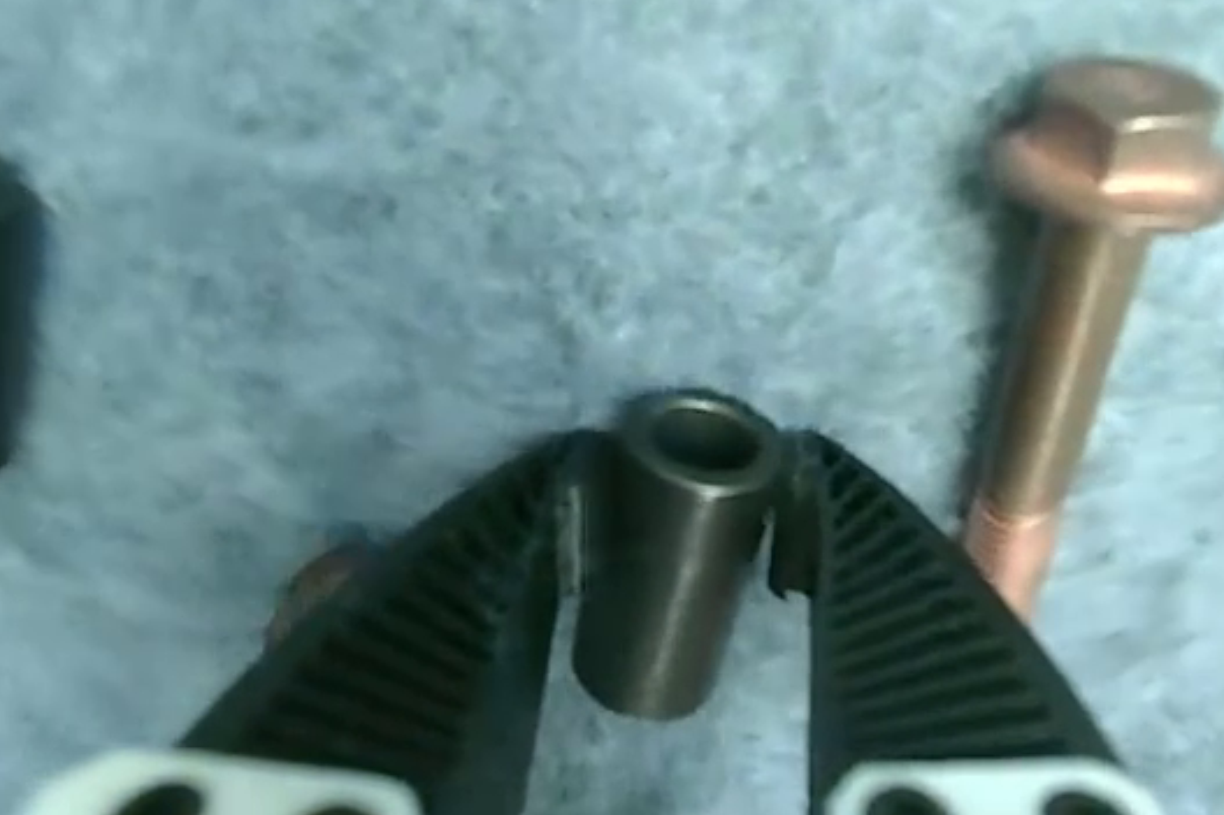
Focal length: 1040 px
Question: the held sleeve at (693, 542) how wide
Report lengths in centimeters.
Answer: 2.0 cm or so.

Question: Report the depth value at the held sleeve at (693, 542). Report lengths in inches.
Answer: 4.2 in, roughly.

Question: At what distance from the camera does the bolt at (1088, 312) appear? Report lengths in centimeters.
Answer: It's roughly 9.6 cm from the lens.

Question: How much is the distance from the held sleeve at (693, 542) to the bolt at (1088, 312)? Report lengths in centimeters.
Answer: ~4.5 cm

